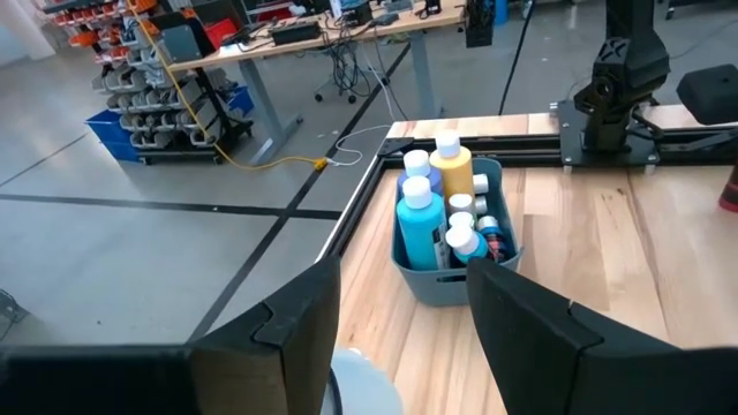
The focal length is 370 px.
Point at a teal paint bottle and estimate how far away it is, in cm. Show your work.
Pixel: (421, 211)
Edges: (417, 177), (426, 270)
Apparent span = sqrt((426 - 417)**2 + (270 - 177)**2) = 93 px
Physical span ~ 10.3 cm
Distance = focal length * physical span / apparent span = 370 * 10.3 / 93 = 41.0 cm
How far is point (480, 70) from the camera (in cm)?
313.7
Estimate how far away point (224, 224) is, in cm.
223.5
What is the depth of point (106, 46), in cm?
261.0
